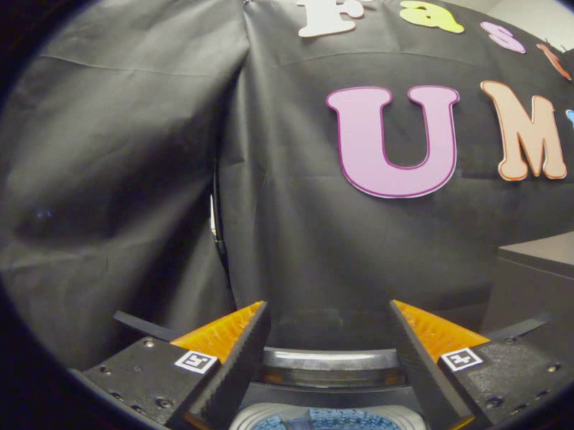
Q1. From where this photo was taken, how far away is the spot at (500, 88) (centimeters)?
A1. 29.7 centimeters

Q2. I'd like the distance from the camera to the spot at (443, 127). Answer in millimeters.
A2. 381 millimeters

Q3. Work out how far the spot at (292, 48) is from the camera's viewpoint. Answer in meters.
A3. 0.482 meters

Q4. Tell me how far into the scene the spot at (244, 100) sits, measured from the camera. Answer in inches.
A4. 18.0 inches

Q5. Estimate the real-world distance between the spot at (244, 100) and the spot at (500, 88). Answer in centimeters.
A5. 62.6 centimeters

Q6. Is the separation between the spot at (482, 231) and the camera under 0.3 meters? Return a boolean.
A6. false

